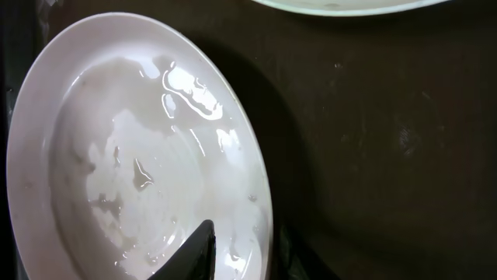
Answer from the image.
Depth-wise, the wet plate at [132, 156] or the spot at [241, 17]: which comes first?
the spot at [241, 17]

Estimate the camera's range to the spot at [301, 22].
around 10.2 centimeters

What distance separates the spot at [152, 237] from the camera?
around 13.6 centimeters

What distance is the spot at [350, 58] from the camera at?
around 9.5 centimeters

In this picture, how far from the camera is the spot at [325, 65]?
around 9.9 centimeters

